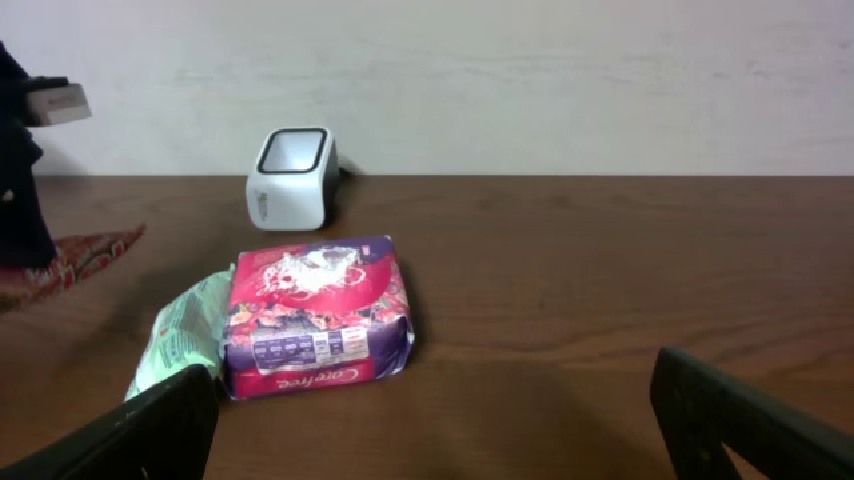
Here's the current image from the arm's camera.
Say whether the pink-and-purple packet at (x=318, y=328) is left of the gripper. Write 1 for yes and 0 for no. 1
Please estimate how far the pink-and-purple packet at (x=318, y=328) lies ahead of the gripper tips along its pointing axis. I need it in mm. 159
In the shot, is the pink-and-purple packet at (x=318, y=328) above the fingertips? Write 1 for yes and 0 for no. 1
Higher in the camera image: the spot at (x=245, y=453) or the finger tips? the finger tips
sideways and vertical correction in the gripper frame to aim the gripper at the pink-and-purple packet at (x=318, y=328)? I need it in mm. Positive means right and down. [-69, 99]
